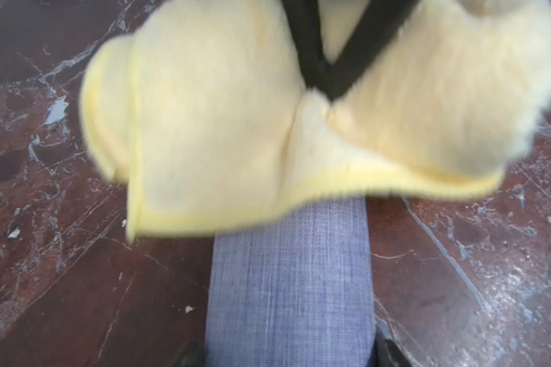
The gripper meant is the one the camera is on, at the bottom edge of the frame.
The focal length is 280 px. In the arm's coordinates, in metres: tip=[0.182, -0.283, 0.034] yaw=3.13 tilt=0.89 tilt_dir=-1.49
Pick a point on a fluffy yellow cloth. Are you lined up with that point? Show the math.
Fluffy yellow cloth: pixel (206, 125)
Going straight down, the gripper lands at: (291, 356)
Error right in the picture ≈ -0.029 m
Error up in the picture ≈ 0.074 m
Picture right, in the arm's axes = (cos(yaw), sin(yaw)) = (cos(3.13), sin(3.13)) = (-1.000, 0.012)
Picture up, in the arm's axes = (-sin(yaw), cos(yaw)) = (-0.012, -1.000)
Move = error right × picture right + error up × picture up = -0.029 × (-1.000, 0.012) + 0.074 × (-0.012, -1.000) = (0.028, -0.074) m
Target = tip + move = (0.182, -0.283) + (0.028, -0.074) = (0.210, -0.357) m
Distance to move = √(0.028² + (-0.074)²) = 0.079 m
Lined up (within 0.02 m)? 0.079 ≥ 0.02, so no
